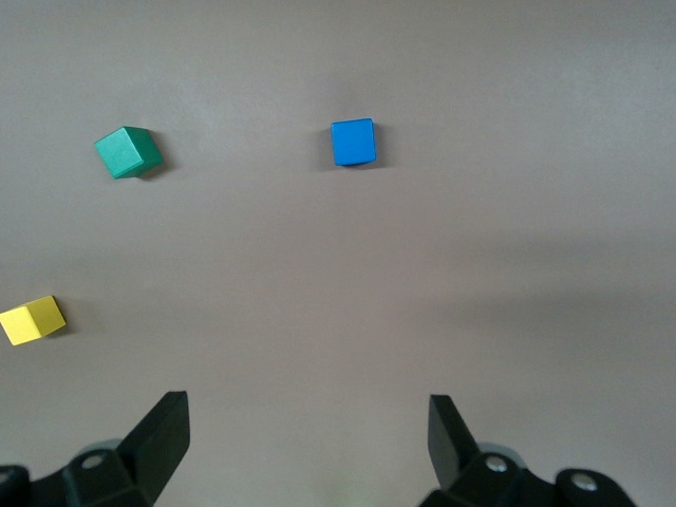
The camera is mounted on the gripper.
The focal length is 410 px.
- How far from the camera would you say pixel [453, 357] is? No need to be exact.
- About 58 cm
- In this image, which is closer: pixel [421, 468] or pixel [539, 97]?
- Pixel [539, 97]
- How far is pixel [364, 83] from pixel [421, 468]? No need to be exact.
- About 56 cm
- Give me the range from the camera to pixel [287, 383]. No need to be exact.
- About 61 cm
